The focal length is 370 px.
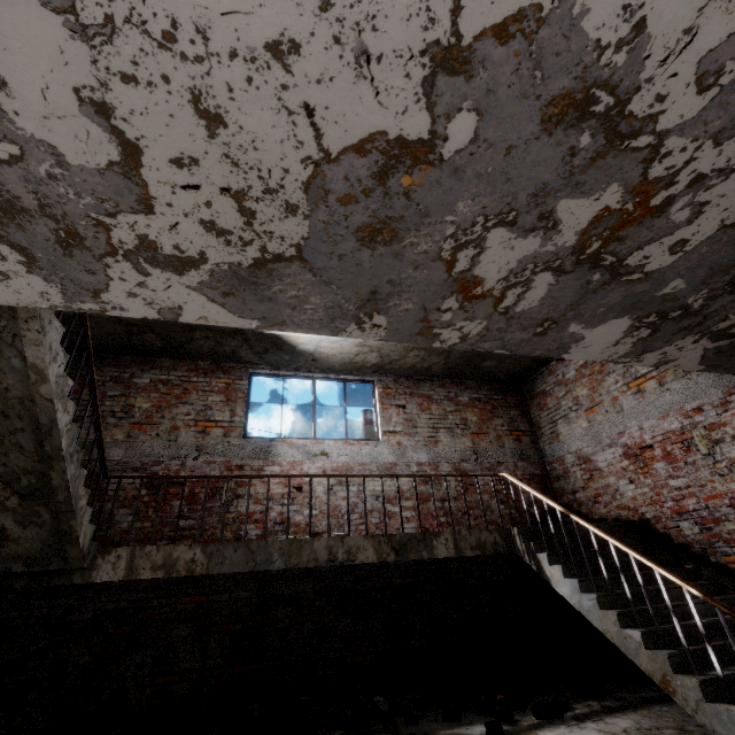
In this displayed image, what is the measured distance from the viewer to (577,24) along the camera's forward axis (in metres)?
1.44

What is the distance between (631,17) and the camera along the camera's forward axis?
4.71 feet

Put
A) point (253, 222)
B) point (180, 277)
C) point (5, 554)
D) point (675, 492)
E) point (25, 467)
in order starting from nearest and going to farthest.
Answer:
point (253, 222) → point (180, 277) → point (25, 467) → point (5, 554) → point (675, 492)

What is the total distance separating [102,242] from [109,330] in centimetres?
462

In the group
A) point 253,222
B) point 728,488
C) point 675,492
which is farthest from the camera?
point 675,492

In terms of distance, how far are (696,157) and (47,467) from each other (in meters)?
5.20

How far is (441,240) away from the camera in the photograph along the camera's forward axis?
2355mm

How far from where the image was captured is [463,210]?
2.17 metres

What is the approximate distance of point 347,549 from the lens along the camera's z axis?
182 inches

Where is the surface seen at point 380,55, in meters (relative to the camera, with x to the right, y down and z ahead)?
(0.05, -1.26, 1.49)

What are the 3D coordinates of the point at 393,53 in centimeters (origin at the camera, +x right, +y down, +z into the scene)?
(10, -127, 148)

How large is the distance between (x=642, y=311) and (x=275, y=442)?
5633 mm

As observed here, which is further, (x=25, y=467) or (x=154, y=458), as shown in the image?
(x=154, y=458)

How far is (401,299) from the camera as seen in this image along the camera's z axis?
284 cm

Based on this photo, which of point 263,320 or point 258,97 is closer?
point 258,97

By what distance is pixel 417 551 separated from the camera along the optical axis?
484 centimetres

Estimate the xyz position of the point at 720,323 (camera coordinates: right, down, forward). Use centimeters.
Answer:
(333, -42, 346)

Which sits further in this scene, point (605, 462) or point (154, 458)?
point (605, 462)

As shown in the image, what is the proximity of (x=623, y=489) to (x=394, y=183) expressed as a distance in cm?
674

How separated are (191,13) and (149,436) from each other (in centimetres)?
615

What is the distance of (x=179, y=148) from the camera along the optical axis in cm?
175

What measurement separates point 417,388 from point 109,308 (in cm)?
617

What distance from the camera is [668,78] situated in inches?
64.2
